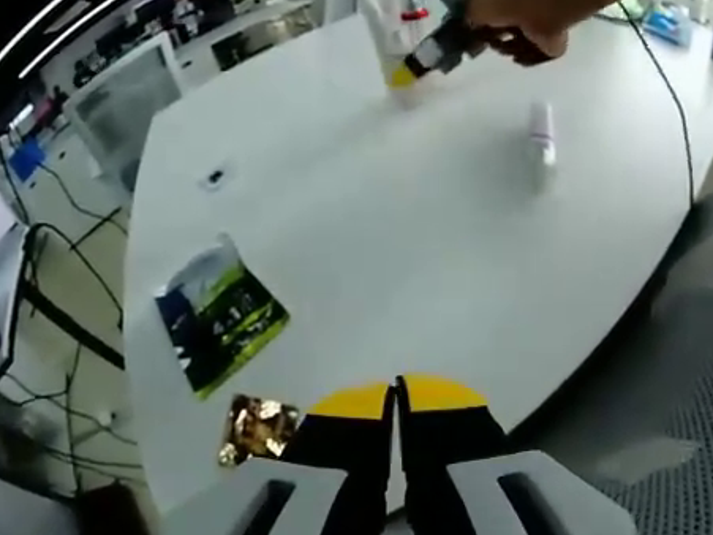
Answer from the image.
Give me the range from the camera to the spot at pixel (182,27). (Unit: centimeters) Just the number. 294.4
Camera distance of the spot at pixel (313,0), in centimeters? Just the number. 214.4
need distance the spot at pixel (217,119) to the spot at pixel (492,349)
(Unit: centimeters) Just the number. 67.3
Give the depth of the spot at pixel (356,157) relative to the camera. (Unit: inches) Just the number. 15.3
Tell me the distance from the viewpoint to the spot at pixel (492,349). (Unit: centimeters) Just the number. 21.6
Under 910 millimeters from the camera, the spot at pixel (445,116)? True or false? True
